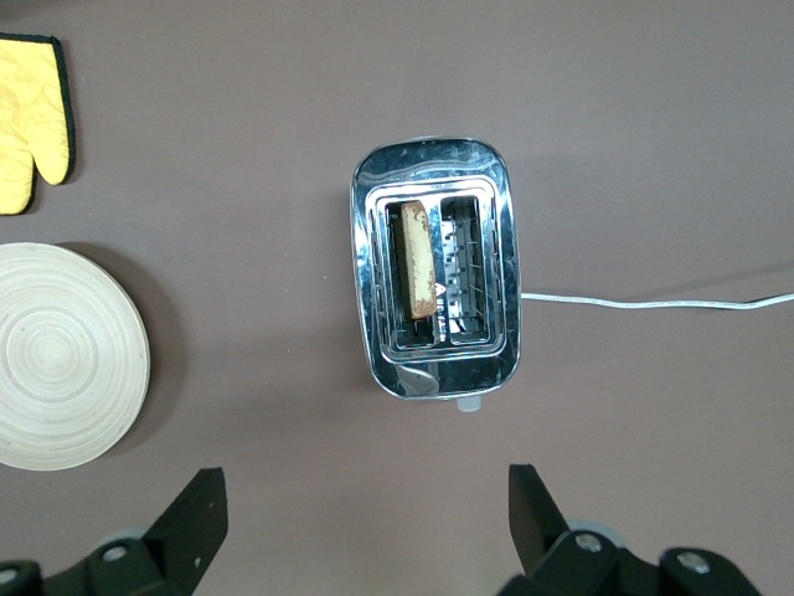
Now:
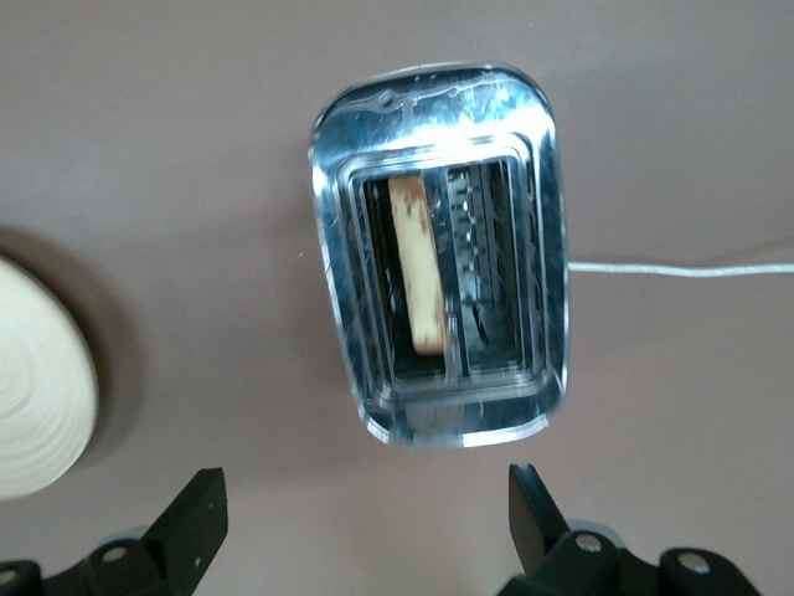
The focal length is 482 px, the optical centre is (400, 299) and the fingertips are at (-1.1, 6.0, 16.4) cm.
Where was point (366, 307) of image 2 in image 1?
[381, 291]
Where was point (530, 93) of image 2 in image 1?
[492, 155]
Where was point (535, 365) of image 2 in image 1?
[497, 337]
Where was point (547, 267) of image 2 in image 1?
[504, 267]
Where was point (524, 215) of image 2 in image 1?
[489, 232]
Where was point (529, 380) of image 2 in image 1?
[493, 348]
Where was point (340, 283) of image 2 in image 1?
[365, 269]
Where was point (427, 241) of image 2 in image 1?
[426, 235]
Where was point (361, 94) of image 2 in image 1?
[388, 150]
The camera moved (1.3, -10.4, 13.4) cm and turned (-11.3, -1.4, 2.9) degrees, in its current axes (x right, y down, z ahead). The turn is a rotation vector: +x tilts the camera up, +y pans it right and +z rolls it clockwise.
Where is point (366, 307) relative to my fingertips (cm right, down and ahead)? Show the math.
Match in image 1: (381, 291)
Lens distortion: small
Without the rotation = (381, 291) rotated by (11.3, 1.4, -2.9) degrees = (390, 195)
Disparity in y = 195 - 307 = -112 px
Pixels from centre = 195 - 299 = -104 px
Depth = (focal length · move down - pixels from centre · move ahead) / disparity = (482 · (-10.4) - (-104) · 13.4) / (-112) = (-5012.8 - (-1393.6)) / (-112) = -3619.2 / (-112) = 32.3 cm
Right of the camera = (x - centre x) · depth / focal length = (366 - 400) · 32.3 / 482 = -2.3 cm
Down from the camera = (y - centre y) · depth / focal length = (307 - 299) · 32.3 / 482 = 0.5 cm
From the fingertips = (right, down, depth) - fingertips = (-2.3, 0.5, 32.3) - (-1.1, 6.0, 16.4) = (-1.2, -5.5, 15.9) cm
Is that point where the fingertips would close? no
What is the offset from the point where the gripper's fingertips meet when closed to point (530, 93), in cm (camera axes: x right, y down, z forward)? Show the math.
Match in image 1: (492, 155)
Lens distortion: small
Without the rotation = (492, 155) rotated by (11.3, 1.4, -2.9) degrees = (502, 37)
Disparity in y = 37 - 93 = -56 px
Pixels from centre = 37 - 299 = -262 px
Depth = (focal length · move down - pixels from centre · move ahead) / disparity = (482 · (-10.4) - (-262) · 13.4) / (-56) = (-5012.8 - (-3510.8)) / (-56) = -1502 / (-56) = 26.8 cm
Right of the camera ≈ 7.3 cm
Down from the camera ≈ -11.6 cm
From the fingertips = (right, down, depth) - fingertips = (7.3, -11.6, 26.8) - (-1.1, 6.0, 16.4) = (8.4, -17.6, 10.4) cm
Is that point where the fingertips would close? no
